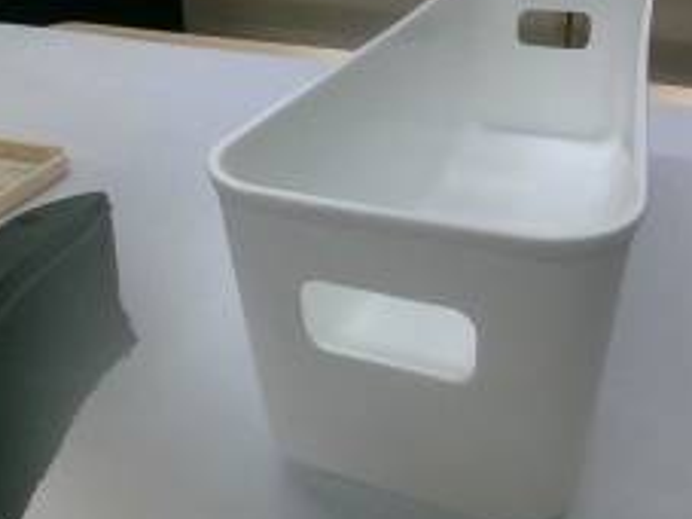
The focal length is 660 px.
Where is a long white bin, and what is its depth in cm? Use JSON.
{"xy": [434, 184], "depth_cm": 34.2}
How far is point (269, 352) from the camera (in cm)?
17.2
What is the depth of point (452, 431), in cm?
16.2
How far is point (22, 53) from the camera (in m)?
0.58
